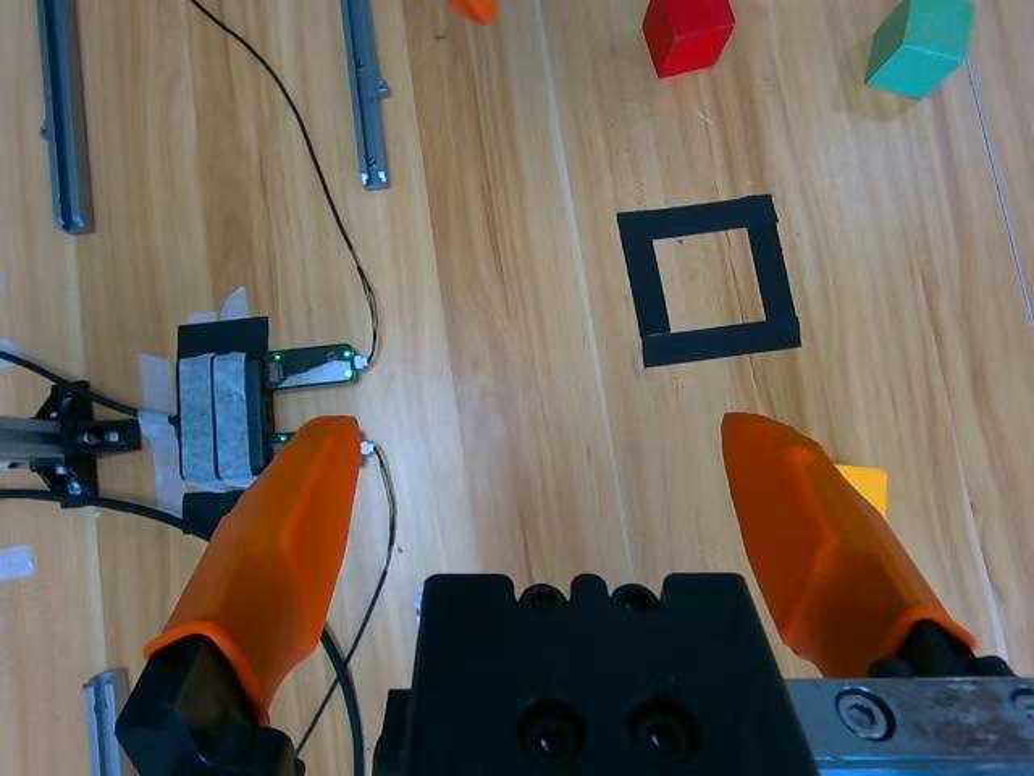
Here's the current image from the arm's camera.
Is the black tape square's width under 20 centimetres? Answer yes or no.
Yes.
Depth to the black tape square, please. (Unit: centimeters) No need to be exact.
The camera is 41 centimetres from the black tape square.
